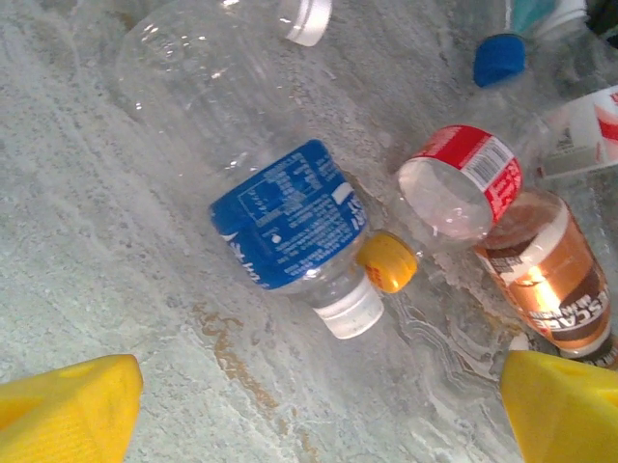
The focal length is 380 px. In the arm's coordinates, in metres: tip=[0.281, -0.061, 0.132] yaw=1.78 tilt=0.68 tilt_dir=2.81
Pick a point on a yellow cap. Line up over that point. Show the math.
Yellow cap: pixel (386, 262)
Going straight down, the gripper lands at: (233, 323)
Error right in the picture ≈ 0.068 m
Error up in the picture ≈ 0.032 m
Picture right, in the arm's axes = (cos(yaw), sin(yaw)) = (cos(1.78), sin(1.78)) = (-0.208, 0.978)
Picture up, in the arm's axes = (-sin(yaw), cos(yaw)) = (-0.978, -0.208)
Move = error right × picture right + error up × picture up = 0.068 × (-0.208, 0.978) + 0.032 × (-0.978, -0.208) = (-0.045, 0.060) m
New position = tip + move = (0.281, -0.061) + (-0.045, 0.060) = (0.236, -0.001) m
Distance to move = √((-0.045)² + 0.060²) = 0.075 m
Lined up to begin with (within 0.02 m)? 0.075 ≥ 0.02, so no
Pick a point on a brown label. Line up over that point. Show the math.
Brown label: pixel (545, 265)
Going straight down, the gripper lands at: (233, 323)
Error right in the picture ≈ 0.161 m
Error up in the picture ≈ 0.031 m
Picture right, in the arm's axes = (cos(yaw), sin(yaw)) = (cos(1.78), sin(1.78)) = (-0.208, 0.978)
Picture up, in the arm's axes = (-sin(yaw), cos(yaw)) = (-0.978, -0.208)
Move = error right × picture right + error up × picture up = 0.161 × (-0.208, 0.978) + 0.031 × (-0.978, -0.208) = (-0.064, 0.151) m
New position = tip + move = (0.281, -0.061) + (-0.064, 0.151) = (0.217, 0.090) m
Distance to move = √((-0.064)² + 0.151²) = 0.164 m
Lined up to begin with (within 0.02 m)? 0.164 ≥ 0.02, so no
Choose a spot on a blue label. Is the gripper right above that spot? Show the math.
Blue label: pixel (289, 217)
Going straight down, the gripper lands at: (233, 323)
Error right in the picture ≈ 0.010 m
Error up in the picture ≈ 0.048 m
Picture right, in the arm's axes = (cos(yaw), sin(yaw)) = (cos(1.78), sin(1.78)) = (-0.208, 0.978)
Picture up, in the arm's axes = (-sin(yaw), cos(yaw)) = (-0.978, -0.208)
Move = error right × picture right + error up × picture up = 0.010 × (-0.208, 0.978) + 0.048 × (-0.978, -0.208) = (-0.049, 0.000) m
New position = tip + move = (0.281, -0.061) + (-0.049, 0.000) = (0.232, -0.061) m
Distance to move = √((-0.049)² + 0.000²) = 0.049 m
Lined up (within 0.02 m)? 0.049 ≥ 0.02, so no
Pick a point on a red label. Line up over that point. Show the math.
Red label: pixel (454, 147)
Going straight down, the gripper lands at: (233, 323)
Error right in the picture ≈ 0.105 m
Error up in the picture ≈ 0.093 m
Picture right, in the arm's axes = (cos(yaw), sin(yaw)) = (cos(1.78), sin(1.78)) = (-0.208, 0.978)
Picture up, in the arm's axes = (-sin(yaw), cos(yaw)) = (-0.978, -0.208)
Move = error right × picture right + error up × picture up = 0.105 × (-0.208, 0.978) + 0.093 × (-0.978, -0.208) = (-0.113, 0.083) m
New position = tip + move = (0.281, -0.061) + (-0.113, 0.083) = (0.168, 0.022) m
Distance to move = √((-0.113)² + 0.083²) = 0.140 m
Lined up to begin with (within 0.02 m)? 0.140 ≥ 0.02, so no
